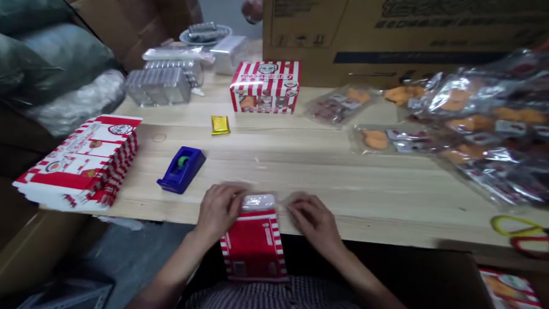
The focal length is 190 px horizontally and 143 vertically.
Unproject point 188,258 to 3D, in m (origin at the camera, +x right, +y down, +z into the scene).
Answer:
(-0.142, 0.228, 0.303)

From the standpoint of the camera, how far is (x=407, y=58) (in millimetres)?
656

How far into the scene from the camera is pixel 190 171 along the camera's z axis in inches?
18.69

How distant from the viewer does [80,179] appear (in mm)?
318

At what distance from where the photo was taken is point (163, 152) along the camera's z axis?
1.798 feet

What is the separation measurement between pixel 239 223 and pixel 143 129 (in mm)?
523

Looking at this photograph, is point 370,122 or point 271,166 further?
point 370,122

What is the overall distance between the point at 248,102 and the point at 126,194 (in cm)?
51.0

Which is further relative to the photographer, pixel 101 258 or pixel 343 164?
pixel 101 258

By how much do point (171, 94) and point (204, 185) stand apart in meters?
0.455

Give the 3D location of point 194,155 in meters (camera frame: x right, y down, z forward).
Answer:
(-0.209, 0.004, 0.477)

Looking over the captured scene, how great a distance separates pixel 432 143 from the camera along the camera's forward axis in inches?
24.73

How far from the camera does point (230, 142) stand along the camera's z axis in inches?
23.20

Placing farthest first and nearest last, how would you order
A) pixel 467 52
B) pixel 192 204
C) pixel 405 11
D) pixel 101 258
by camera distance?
pixel 101 258
pixel 467 52
pixel 405 11
pixel 192 204

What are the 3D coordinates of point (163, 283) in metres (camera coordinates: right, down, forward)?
(-0.170, 0.264, 0.277)

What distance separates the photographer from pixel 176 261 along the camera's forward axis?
11.83 inches

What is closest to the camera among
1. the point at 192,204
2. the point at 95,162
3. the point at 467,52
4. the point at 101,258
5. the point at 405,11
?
the point at 95,162

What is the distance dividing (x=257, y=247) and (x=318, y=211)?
0.163m

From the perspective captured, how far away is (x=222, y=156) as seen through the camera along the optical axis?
557mm

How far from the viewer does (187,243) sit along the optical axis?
0.319 meters

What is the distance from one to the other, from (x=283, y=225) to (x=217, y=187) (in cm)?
19.4

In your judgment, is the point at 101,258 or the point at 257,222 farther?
the point at 101,258

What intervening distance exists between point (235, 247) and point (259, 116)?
50.5 cm
